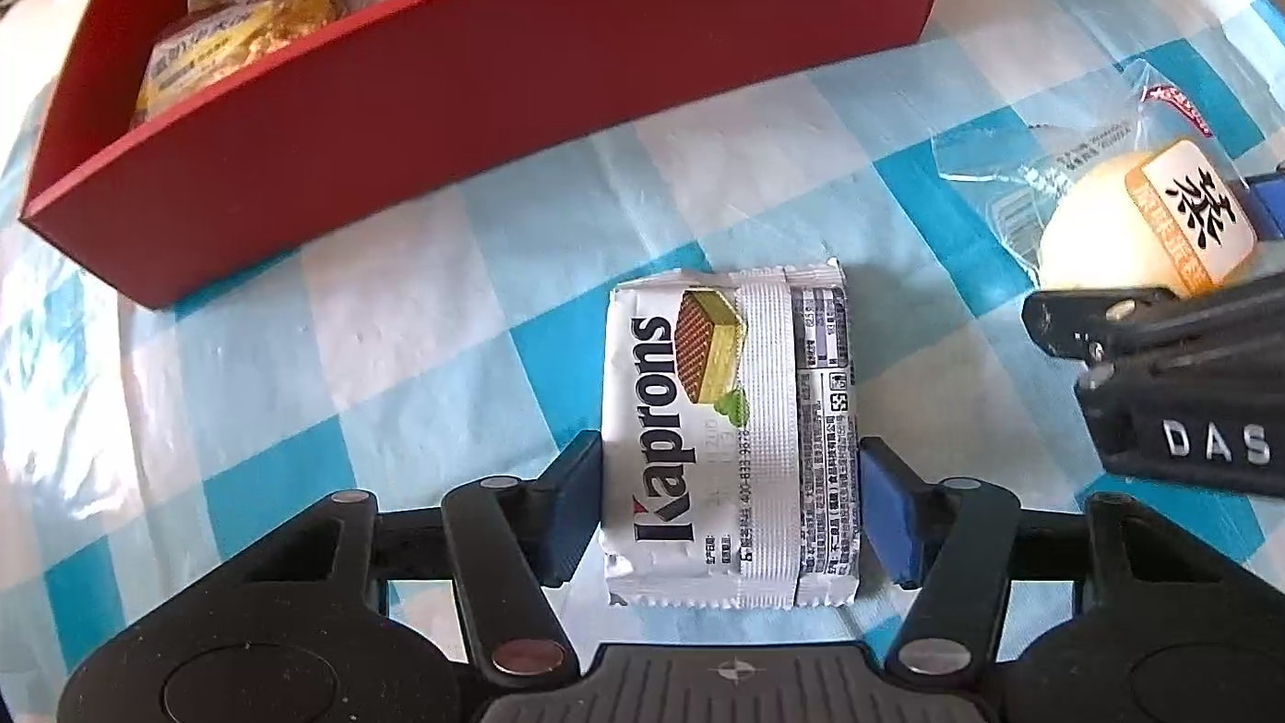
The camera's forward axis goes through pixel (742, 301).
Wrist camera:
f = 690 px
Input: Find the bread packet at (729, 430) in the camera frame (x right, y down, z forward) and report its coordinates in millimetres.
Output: (-1, 29, 143)
